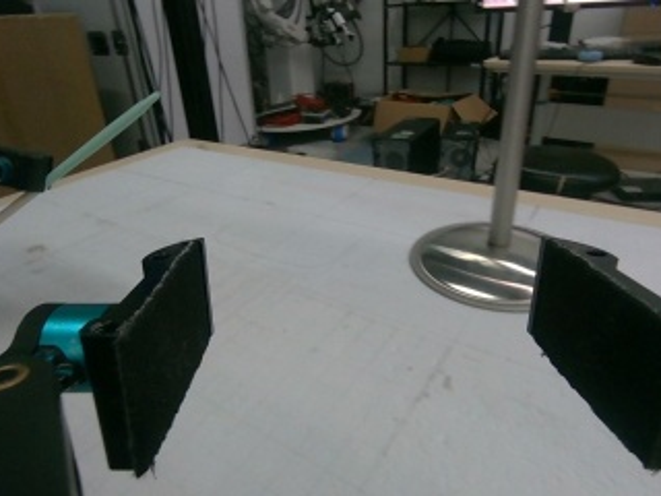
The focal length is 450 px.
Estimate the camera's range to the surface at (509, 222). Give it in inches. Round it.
15
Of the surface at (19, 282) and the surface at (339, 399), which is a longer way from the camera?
surface at (19, 282)
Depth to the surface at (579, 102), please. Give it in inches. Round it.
85
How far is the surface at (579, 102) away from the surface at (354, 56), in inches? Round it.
77
